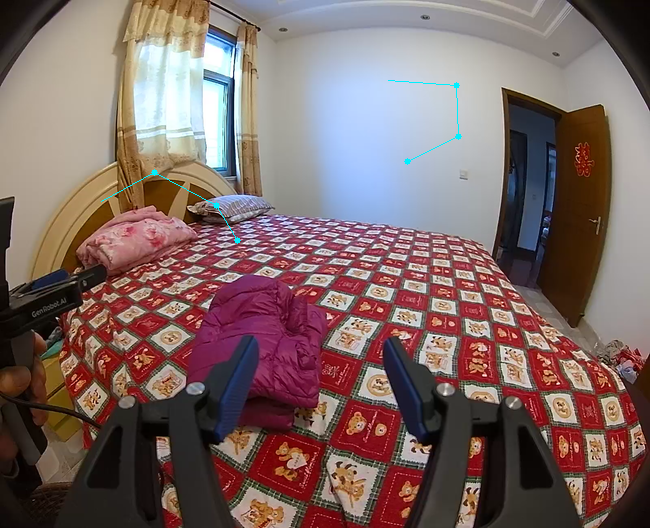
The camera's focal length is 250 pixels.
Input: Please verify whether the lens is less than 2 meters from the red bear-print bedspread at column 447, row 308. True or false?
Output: True.
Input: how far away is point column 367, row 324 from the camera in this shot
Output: About 0.57 meters.
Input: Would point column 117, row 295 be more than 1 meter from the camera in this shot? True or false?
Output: False.
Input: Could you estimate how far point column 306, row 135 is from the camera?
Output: About 2.30 meters.
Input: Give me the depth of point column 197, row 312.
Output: About 0.59 meters.
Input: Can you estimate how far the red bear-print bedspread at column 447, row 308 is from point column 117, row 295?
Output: About 1.03 meters.
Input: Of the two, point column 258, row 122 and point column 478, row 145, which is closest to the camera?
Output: Point column 478, row 145.
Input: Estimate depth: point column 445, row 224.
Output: About 2.20 meters.
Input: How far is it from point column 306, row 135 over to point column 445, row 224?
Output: About 1.67 meters.
